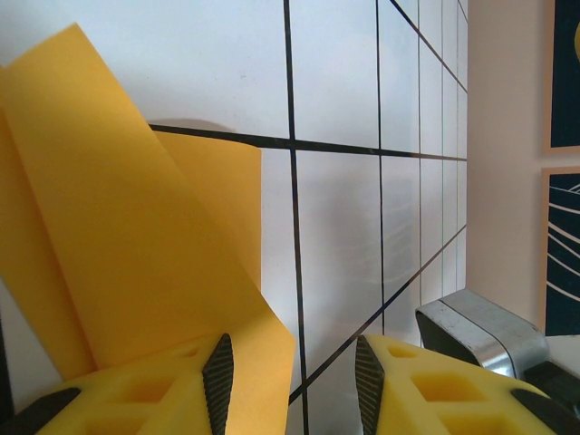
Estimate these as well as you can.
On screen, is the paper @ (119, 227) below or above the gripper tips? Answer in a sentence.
The paper @ (119, 227) appears above the gripper tips in the shot.

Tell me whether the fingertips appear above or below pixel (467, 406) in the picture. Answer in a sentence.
In the picture, the fingertips are above pixel (467, 406).

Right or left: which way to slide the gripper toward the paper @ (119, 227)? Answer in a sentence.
For the paper @ (119, 227), it's left.

